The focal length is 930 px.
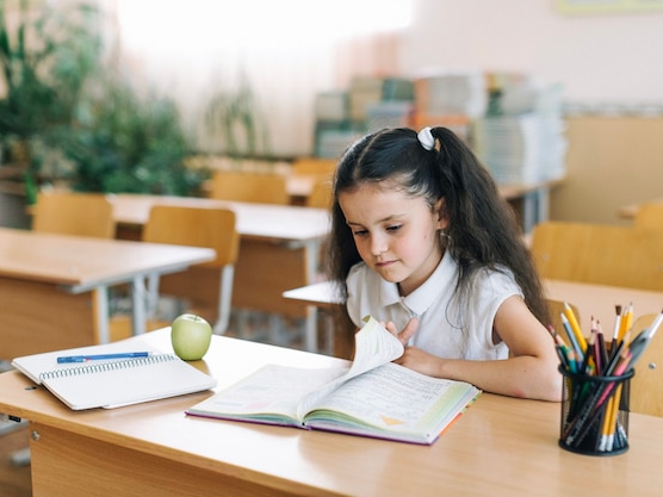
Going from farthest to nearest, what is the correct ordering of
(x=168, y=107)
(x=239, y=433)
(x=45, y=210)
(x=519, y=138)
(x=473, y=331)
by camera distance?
1. (x=168, y=107)
2. (x=519, y=138)
3. (x=45, y=210)
4. (x=473, y=331)
5. (x=239, y=433)

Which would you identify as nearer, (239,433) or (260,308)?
(239,433)

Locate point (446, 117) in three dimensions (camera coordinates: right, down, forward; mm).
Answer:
(546, -623, 4431)

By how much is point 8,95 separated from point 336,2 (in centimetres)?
200

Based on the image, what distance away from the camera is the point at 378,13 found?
5.15 metres

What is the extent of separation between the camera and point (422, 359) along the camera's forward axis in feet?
4.91

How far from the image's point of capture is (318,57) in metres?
5.40

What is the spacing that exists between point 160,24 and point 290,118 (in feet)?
3.71

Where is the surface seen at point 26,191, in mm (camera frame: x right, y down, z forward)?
(-1792, -337, 5501)

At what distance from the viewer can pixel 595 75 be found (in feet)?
14.9

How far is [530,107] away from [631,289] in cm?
208

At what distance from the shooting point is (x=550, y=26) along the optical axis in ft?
15.2

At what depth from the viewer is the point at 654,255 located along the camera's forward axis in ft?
8.26

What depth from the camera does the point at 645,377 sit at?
5.26 feet

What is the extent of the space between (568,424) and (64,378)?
0.77 m

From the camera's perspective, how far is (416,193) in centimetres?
163

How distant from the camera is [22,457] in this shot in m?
2.85

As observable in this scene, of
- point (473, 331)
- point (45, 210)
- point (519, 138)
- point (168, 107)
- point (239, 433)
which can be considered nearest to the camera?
point (239, 433)

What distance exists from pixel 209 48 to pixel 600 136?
2.51 meters

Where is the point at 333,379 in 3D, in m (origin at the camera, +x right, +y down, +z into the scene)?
(0.00, 0.20, 1.43)

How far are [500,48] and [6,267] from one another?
9.80 feet

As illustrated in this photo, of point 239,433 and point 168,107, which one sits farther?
point 168,107

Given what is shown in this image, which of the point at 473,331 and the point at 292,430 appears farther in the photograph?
the point at 473,331
